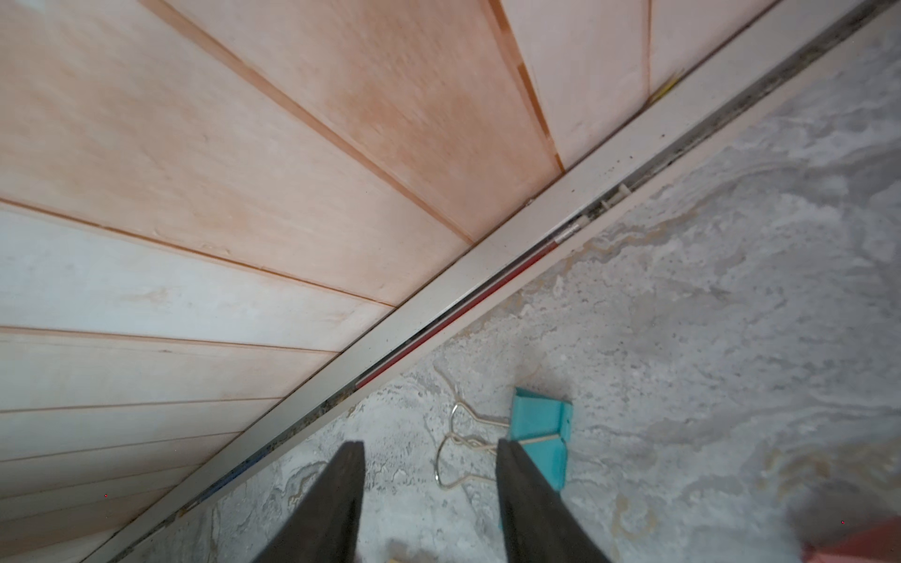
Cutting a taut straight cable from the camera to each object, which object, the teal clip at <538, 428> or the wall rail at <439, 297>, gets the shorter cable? The teal clip.
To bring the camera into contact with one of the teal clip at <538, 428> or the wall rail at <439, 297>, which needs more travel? The wall rail.
